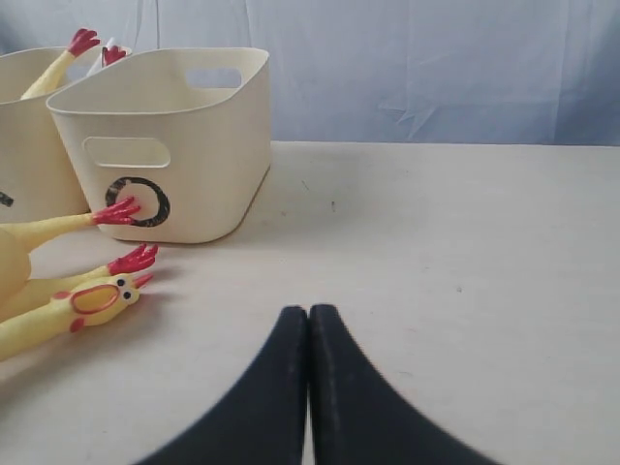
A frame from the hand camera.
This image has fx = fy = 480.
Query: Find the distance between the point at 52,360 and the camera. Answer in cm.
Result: Approximately 36.1 centimetres.
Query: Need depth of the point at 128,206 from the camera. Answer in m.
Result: 0.452 metres or so.
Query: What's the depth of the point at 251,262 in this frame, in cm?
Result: Its depth is about 45.2 centimetres.
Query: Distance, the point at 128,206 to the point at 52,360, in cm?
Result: Around 14.9 centimetres, point to point.
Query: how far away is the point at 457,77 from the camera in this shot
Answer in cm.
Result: The camera is 72.1 centimetres from the point at 457,77.
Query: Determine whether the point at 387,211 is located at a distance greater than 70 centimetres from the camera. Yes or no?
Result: No.
